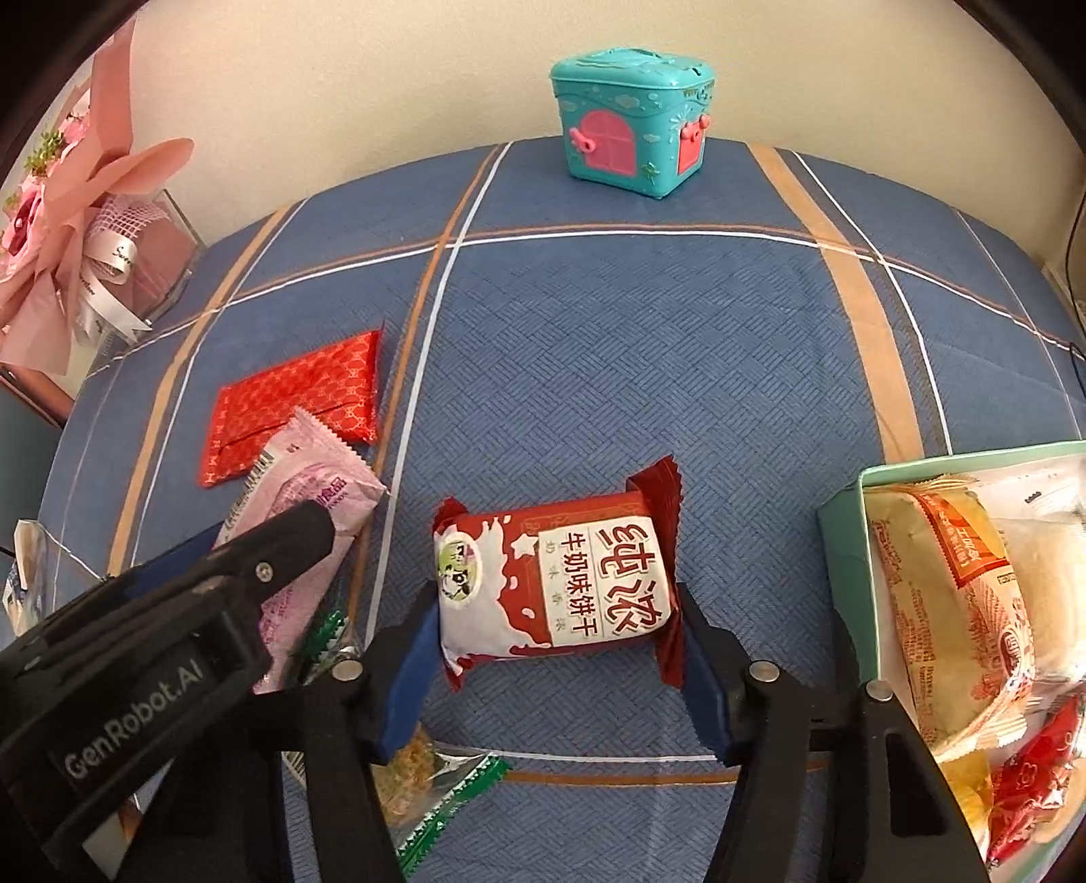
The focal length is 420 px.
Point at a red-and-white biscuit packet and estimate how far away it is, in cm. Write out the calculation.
Pixel: (557, 583)
Edges: (434, 575), (674, 572)
Span in pixels = √((674 - 434)² + (575 - 572)²) = 240 px
True span ≈ 6.2 cm
Depth = focal length × true span / span in pixels = 420 × 6.2 / 240 = 10.8 cm
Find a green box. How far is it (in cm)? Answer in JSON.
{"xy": [842, 516], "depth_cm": 10.2}
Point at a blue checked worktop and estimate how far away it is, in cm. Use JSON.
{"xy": [611, 339], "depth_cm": 15.6}
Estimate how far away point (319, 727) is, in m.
0.054
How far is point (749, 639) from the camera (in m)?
0.111
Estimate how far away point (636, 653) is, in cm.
11.5
